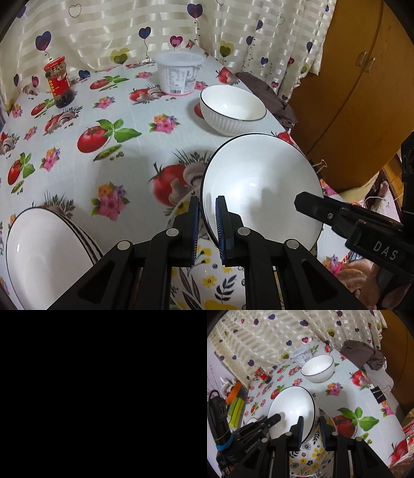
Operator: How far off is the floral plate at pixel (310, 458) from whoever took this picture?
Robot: About 14.8cm
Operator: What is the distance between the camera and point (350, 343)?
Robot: About 46.6cm
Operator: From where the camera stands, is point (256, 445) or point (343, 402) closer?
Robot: Point (256, 445)
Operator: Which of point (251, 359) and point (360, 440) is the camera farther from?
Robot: Point (251, 359)
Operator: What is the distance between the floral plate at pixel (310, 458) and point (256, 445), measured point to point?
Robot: About 14.7cm
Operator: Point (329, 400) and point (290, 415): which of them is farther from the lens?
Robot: Point (329, 400)
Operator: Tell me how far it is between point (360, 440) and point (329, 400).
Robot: About 17.0cm
